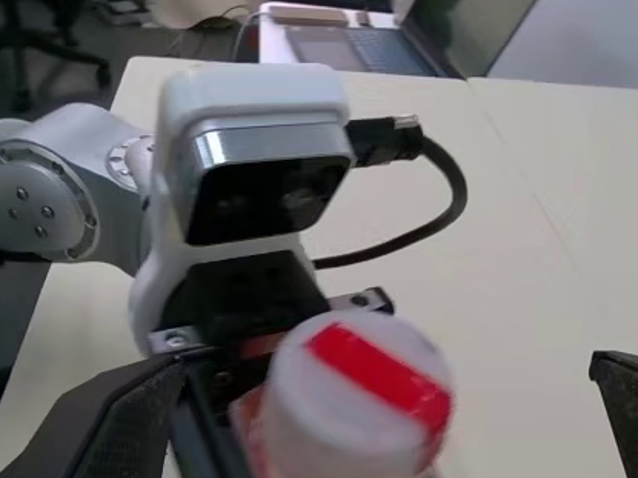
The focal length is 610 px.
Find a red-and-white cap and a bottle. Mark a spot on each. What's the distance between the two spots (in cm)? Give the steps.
Red-and-white cap: at (358, 392), depth ≈ 11.5 cm
Bottle: at (342, 432), depth ≈ 11.0 cm
Gap in the image plane ≈ 0.7 cm
Depth gap = 11.5 − 11.0 = 0.5 cm
Distance = √(gap in the image plane² + depth gap²) = √(0.7² + 0.5²) = 0.9 cm
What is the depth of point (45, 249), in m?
0.26
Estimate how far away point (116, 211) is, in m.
0.24
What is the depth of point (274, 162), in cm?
14.1
